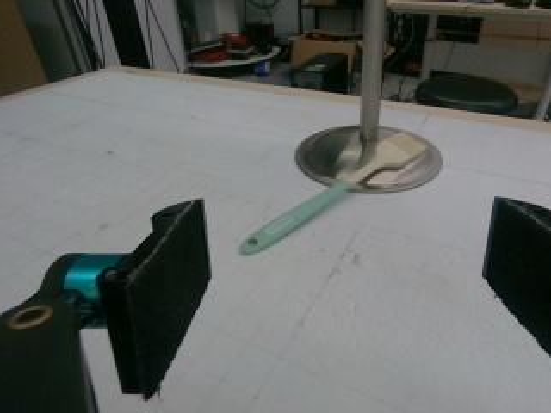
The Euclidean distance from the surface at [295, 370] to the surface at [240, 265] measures 8.8 cm.
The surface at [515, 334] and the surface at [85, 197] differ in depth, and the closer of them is the surface at [515, 334].
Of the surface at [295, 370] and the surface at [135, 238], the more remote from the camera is the surface at [135, 238].
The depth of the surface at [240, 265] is 25.8 cm.
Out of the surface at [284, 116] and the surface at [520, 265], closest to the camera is the surface at [520, 265].
